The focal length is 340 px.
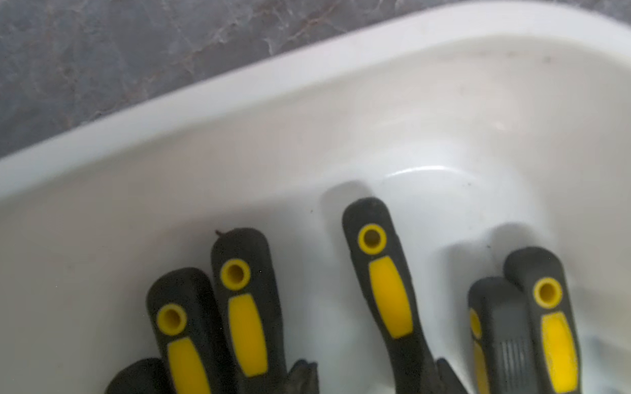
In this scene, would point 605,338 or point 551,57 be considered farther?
point 605,338

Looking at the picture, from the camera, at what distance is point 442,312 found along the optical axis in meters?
0.108

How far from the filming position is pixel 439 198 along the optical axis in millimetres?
107

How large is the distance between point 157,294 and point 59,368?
24 millimetres

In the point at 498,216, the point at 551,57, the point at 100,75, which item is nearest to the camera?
the point at 551,57

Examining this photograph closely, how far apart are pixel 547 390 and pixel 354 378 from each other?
5.8 cm

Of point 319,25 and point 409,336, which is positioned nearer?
point 409,336

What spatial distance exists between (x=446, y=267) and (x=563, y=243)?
0.118 ft

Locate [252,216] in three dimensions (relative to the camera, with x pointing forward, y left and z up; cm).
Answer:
(11.9, 2.0, -0.6)

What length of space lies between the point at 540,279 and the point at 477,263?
19mm

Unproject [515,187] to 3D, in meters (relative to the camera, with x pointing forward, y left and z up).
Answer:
(0.101, -0.065, 0.003)

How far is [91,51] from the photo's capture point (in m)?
0.132

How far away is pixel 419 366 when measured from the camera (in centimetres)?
9.8

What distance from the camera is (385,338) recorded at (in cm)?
10.0

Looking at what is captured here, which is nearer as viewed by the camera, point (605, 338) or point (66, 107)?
point (605, 338)

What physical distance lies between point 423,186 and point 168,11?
0.107m

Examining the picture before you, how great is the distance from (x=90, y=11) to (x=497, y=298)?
16.3 centimetres

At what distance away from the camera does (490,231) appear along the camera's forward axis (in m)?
0.105

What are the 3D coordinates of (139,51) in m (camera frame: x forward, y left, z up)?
(0.129, 0.060, 0.048)

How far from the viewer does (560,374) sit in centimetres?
9.0

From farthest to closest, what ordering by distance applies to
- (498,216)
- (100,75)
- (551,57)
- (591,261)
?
(100,75) > (498,216) > (591,261) > (551,57)

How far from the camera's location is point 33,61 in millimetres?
135

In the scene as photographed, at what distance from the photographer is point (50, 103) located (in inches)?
5.26
